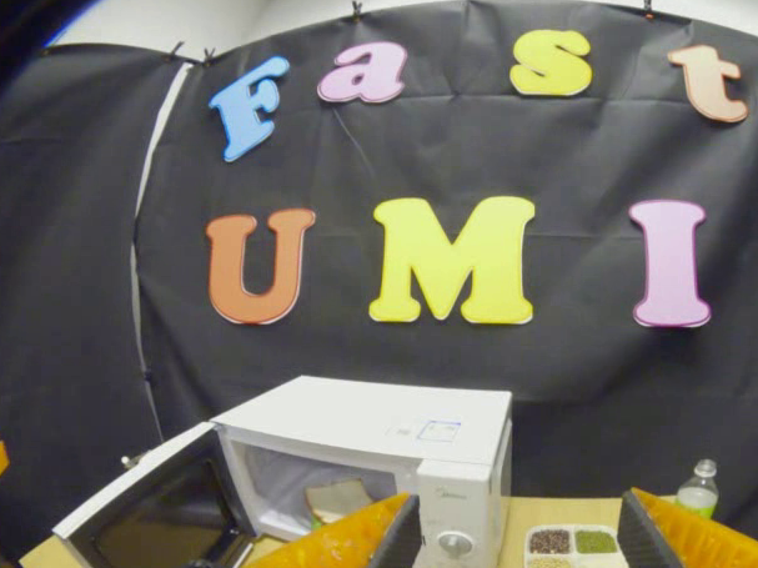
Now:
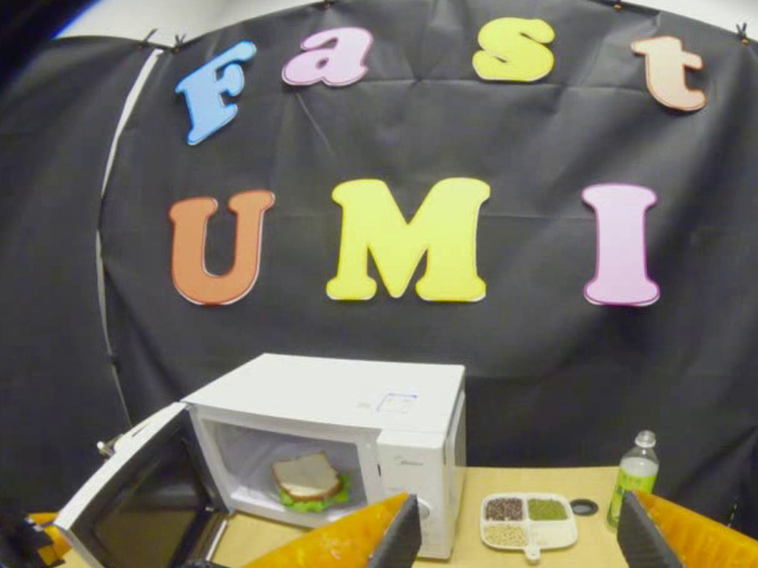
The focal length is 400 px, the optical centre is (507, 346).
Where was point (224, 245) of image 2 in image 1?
[263, 264]
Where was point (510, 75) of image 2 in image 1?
[549, 89]
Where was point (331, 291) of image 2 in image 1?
[374, 312]
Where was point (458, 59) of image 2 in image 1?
[495, 73]
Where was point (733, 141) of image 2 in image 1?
out of view
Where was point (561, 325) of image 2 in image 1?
[611, 347]
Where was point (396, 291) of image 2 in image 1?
[441, 313]
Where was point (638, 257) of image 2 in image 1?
[689, 276]
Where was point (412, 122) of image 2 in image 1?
[453, 139]
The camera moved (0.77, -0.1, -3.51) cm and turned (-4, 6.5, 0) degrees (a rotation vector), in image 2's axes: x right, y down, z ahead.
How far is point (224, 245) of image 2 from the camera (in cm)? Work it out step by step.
Match in image 1: (263, 264)
Lens distortion: too large to triangulate
Depth by eye ≈ 76.5 cm
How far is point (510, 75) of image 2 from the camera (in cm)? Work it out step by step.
Match in image 1: (549, 89)
Lens distortion: too large to triangulate
Depth by eye ≈ 74.6 cm
